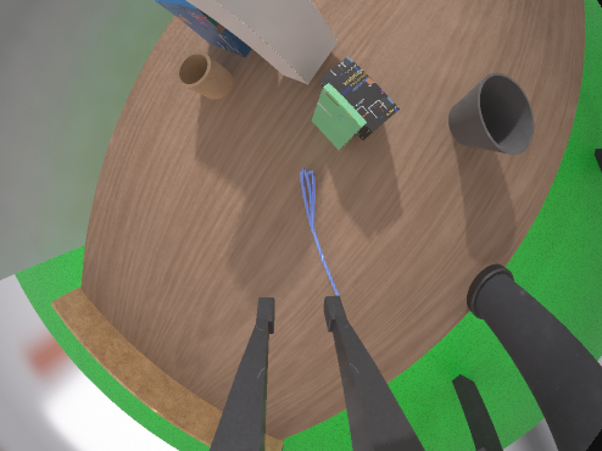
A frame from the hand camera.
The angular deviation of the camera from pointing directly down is 16 degrees.
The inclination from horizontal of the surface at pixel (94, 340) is 90 degrees.
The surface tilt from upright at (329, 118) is 17 degrees.
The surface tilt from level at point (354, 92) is 0 degrees.
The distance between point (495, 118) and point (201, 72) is 15.5in.
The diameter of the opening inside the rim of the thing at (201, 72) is 1.6in.
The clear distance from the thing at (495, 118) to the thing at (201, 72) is 11.1in.
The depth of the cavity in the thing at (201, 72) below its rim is 2.5in.
